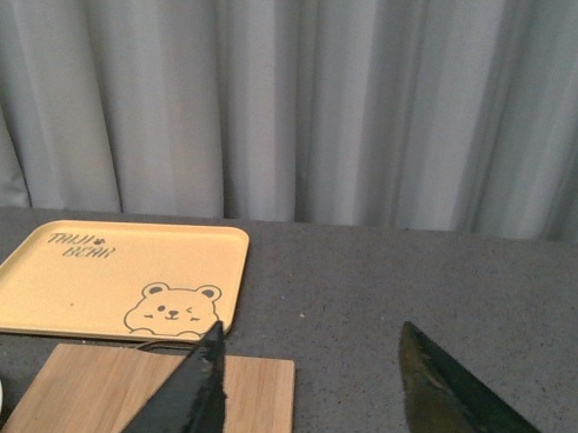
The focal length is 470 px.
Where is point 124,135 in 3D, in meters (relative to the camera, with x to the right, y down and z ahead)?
(-0.242, -0.118, 0.679)

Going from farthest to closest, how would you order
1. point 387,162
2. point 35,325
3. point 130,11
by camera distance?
point 387,162
point 130,11
point 35,325

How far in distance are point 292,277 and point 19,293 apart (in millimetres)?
338

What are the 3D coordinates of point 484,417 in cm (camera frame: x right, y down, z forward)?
(3.0, 3.0, 7.1)

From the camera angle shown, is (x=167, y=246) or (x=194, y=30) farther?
(x=167, y=246)

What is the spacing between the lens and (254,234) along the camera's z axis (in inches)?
27.38

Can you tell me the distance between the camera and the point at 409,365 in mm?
94

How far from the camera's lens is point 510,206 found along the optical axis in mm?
717

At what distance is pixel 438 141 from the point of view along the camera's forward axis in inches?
26.49

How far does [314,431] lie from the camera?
0.400 meters

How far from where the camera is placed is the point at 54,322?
1.659 feet

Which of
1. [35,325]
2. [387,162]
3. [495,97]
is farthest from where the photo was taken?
[387,162]

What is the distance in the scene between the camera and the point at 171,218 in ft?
2.375

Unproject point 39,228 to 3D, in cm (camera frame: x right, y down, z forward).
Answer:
(-36.5, 1.8, 66.3)

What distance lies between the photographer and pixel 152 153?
26.80 inches

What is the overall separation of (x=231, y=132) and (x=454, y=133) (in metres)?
0.313

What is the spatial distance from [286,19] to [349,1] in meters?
0.082

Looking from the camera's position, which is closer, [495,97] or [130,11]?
[130,11]

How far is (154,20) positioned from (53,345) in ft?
1.309

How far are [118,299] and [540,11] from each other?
631 millimetres

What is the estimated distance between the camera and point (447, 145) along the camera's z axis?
0.667 m

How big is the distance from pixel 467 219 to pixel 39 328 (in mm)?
614

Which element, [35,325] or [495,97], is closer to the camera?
[35,325]
